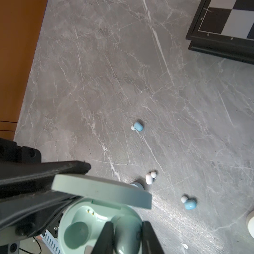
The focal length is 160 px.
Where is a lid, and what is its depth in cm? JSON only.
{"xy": [101, 190], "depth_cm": 7.8}
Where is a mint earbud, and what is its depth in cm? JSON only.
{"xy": [126, 243], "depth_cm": 8.3}
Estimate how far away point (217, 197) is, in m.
0.281
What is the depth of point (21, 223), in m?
0.113
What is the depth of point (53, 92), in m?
0.495
